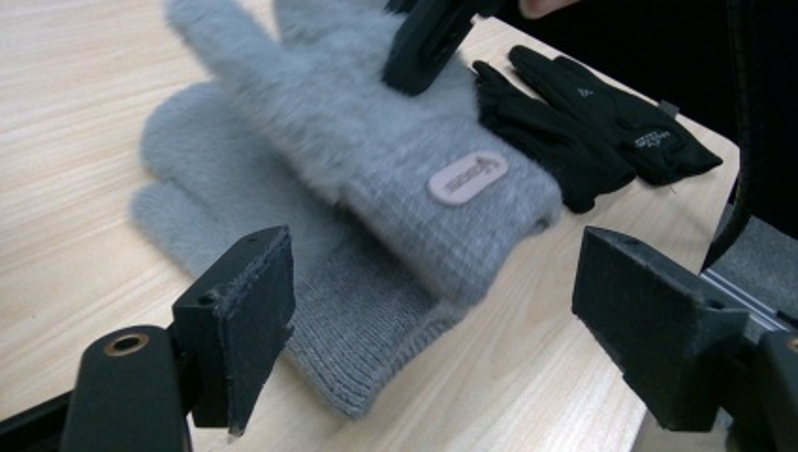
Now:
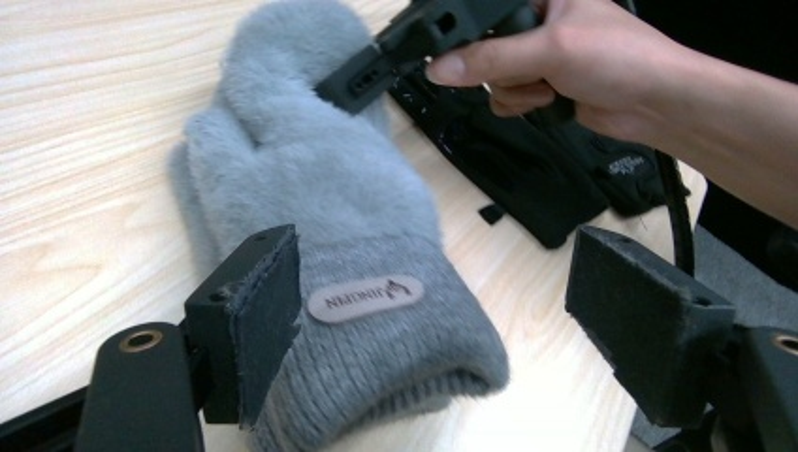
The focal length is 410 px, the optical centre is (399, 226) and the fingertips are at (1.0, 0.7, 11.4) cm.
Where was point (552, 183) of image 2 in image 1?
[577, 157]
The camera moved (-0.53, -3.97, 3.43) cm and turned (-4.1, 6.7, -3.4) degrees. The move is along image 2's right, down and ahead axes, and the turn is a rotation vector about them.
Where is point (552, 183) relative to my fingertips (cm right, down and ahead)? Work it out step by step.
Same point in image 1: (577, 157)
Lens distortion: small
Without the rotation = (577, 157) rotated by (4.1, -6.7, 3.4) degrees = (529, 139)
Shift in y = 139 - 183 = -44 px
Pixels from centre = 139 - 226 = -87 px
Depth = (focal length * move down - pixels from centre * move ahead) / shift = (410 * (-3.97) - (-87) * 3.43) / (-44) = (-1627.7 - (-298.41)) / (-44) = -1329.29 / (-44) = 30.2 cm
Right of the camera = (x - centre x) * depth / focal length = (552 - 399) * 30.2 / 410 = 11.3 cm
Down from the camera = (y - centre y) * depth / focal length = (183 - 226) * 30.2 / 410 = -3.2 cm
From the fingertips = (right, down, depth) - fingertips = (11.3, -3.2, 30.2) - (1.0, 0.7, 11.4) = (10.3, -3.9, 18.8) cm
Between the fingers? no
